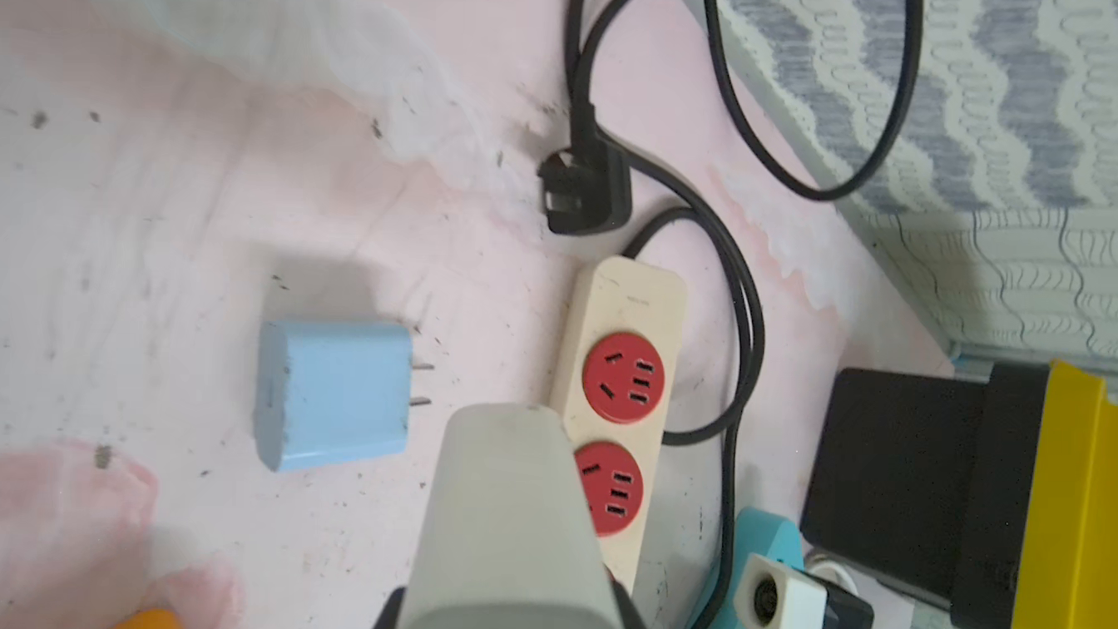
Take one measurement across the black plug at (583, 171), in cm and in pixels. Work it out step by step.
Actual size ≈ 5.3 cm
Edges: (573, 106), (594, 233)
Size in the image = √((594 - 573)² + (233 - 106)²) = 129 px
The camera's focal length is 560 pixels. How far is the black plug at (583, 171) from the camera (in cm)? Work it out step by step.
Depth = focal length · actual size / size in the image = 560 · 5.3 / 129 = 23.0 cm
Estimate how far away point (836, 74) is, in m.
0.376
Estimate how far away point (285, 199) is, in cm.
17.9
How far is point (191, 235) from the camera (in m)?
0.164
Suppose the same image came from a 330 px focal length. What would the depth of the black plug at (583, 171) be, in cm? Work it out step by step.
Depth = focal length · actual size / size in the image = 330 · 5.3 / 129 = 13.6 cm
